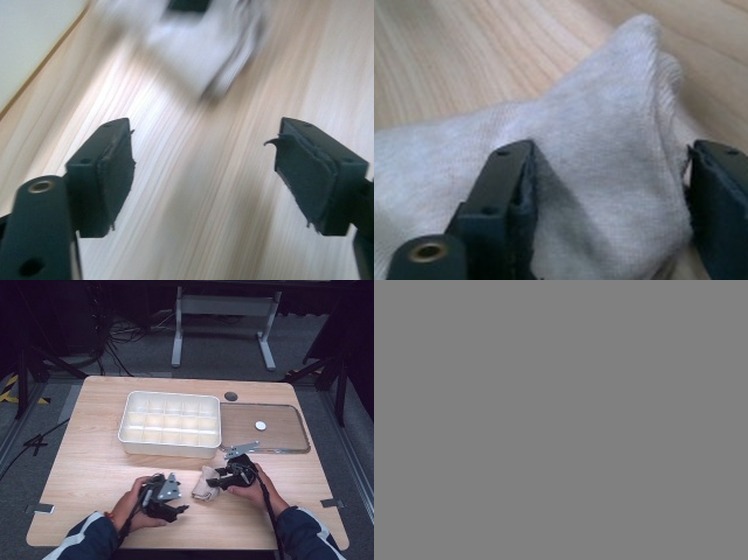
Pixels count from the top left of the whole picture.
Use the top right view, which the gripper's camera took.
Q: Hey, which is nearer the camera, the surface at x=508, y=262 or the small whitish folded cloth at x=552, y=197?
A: The surface at x=508, y=262
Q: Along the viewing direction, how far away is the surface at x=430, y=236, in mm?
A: 67 millimeters
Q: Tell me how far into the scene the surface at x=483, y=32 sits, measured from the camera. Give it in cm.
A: 15.7 centimeters
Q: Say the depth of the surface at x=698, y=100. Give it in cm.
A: 12.2 centimeters
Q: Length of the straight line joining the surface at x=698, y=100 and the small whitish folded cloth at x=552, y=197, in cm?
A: 5.5 centimeters
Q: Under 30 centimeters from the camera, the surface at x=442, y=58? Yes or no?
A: Yes
